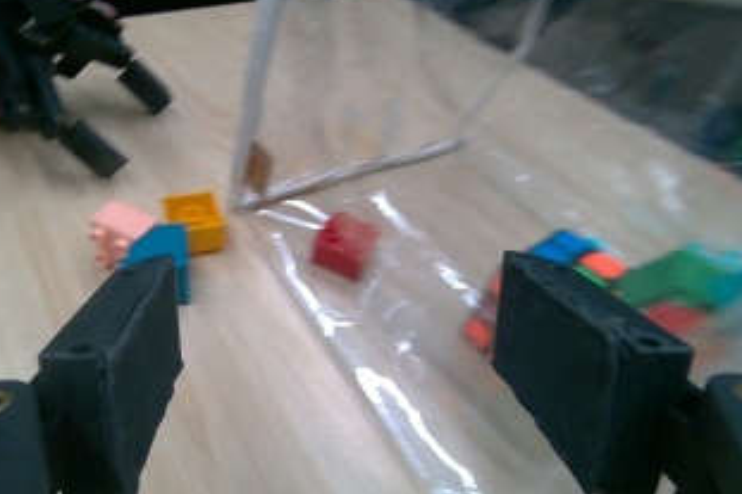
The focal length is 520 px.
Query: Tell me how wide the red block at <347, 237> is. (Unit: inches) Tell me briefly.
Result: From the image, the width of the red block at <347, 237> is estimated at 1.4 inches.
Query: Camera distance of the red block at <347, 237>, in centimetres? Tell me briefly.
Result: The camera is separated from the red block at <347, 237> by 30.4 centimetres.
